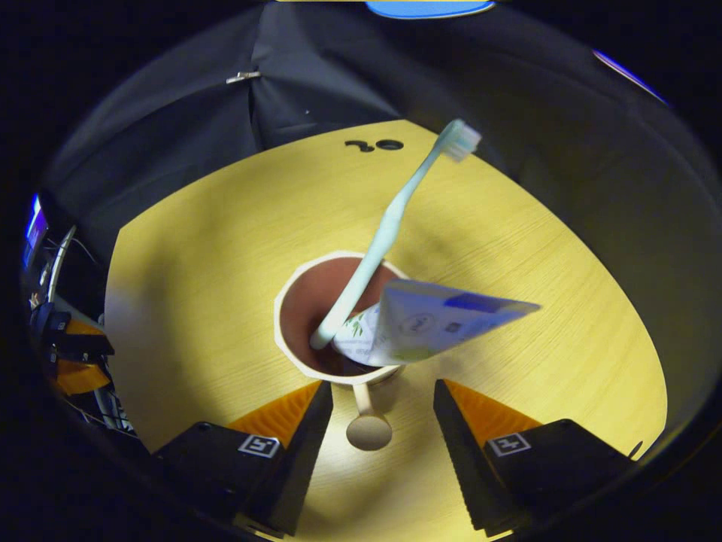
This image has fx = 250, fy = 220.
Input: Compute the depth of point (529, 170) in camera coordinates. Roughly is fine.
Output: 28 cm
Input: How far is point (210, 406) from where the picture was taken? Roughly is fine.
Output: 18 cm
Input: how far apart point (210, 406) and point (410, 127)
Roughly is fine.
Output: 67 cm
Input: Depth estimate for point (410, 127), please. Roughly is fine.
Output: 46 cm
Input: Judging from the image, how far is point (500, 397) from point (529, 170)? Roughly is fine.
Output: 37 cm
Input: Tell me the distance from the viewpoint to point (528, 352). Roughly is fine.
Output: 19 cm
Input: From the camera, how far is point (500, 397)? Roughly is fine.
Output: 17 cm
